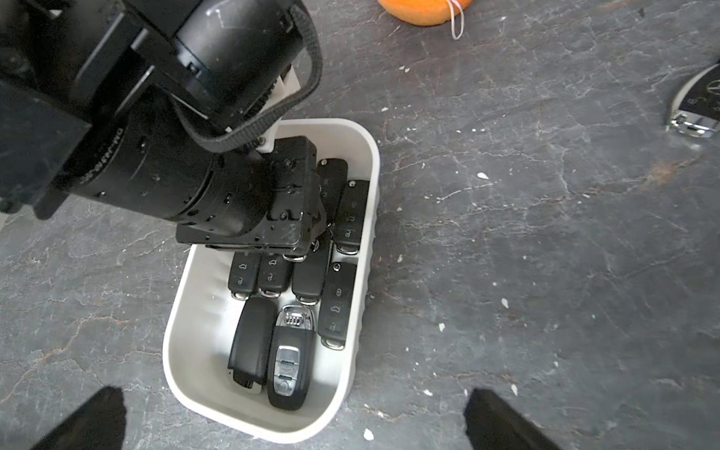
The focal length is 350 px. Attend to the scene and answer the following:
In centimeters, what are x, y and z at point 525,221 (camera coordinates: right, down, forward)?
(13.2, -0.4, 31.8)

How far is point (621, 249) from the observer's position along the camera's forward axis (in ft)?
0.978

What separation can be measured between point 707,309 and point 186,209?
0.332 meters

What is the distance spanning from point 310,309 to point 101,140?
0.758 ft

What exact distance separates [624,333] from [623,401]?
40 millimetres

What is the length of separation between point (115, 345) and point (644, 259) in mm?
493

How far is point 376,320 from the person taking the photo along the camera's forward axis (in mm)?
317

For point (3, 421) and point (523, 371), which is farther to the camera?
point (3, 421)

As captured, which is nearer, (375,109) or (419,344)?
(419,344)

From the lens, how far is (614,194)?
31.2cm

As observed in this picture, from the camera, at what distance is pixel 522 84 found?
362mm

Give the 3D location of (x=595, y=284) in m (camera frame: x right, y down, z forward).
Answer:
(0.167, 0.039, 0.294)

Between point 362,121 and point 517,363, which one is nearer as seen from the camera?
point 517,363

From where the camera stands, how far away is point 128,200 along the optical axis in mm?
136

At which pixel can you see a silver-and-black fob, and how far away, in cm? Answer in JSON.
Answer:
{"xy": [288, 365], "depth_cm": 30.1}

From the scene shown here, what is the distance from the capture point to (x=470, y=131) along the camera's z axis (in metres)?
0.357

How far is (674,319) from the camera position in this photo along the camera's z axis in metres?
0.278

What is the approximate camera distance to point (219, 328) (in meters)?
0.337
